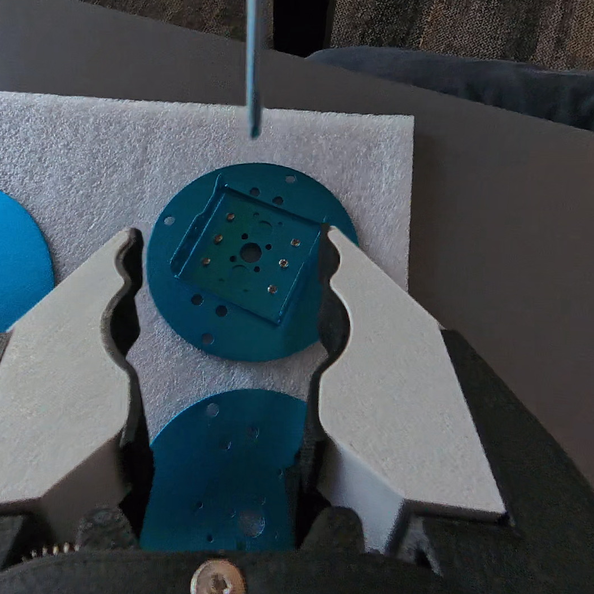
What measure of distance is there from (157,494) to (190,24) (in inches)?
48.64

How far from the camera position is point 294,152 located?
7.38 inches

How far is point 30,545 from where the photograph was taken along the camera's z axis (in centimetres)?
5.9

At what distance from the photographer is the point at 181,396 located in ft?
0.51

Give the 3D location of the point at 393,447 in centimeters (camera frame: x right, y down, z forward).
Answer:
(1.3, 2.2, 7.4)

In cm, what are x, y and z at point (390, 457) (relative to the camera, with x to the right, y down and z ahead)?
(1.3, 2.3, 7.2)

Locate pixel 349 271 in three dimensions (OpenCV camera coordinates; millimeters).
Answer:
(11, -7, 113)

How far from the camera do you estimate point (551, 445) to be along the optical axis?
0.08 m

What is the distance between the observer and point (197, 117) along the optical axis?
191mm

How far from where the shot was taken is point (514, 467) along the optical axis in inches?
2.89

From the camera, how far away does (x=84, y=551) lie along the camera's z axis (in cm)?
5.3

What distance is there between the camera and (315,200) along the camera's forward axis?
17.8 cm

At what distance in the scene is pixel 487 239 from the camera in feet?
0.60
